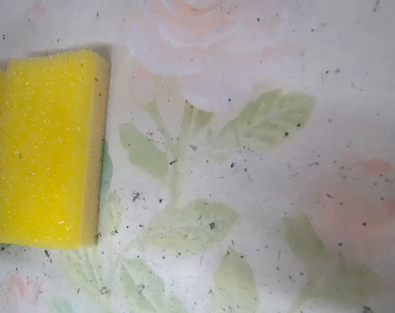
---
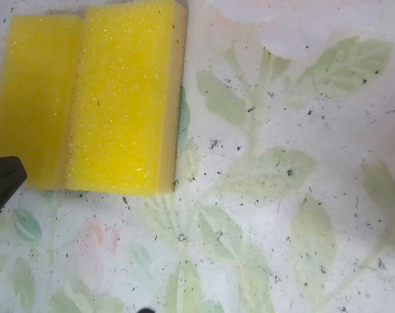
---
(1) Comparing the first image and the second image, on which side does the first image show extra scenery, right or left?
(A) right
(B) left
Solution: A
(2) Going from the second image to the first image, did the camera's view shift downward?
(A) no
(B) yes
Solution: A
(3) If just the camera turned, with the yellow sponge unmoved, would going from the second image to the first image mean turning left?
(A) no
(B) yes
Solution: A
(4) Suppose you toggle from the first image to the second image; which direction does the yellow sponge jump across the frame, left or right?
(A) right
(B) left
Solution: A
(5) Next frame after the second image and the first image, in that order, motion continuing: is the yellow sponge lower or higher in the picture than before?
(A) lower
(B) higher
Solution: A
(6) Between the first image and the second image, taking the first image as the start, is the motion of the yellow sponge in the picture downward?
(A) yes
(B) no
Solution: B
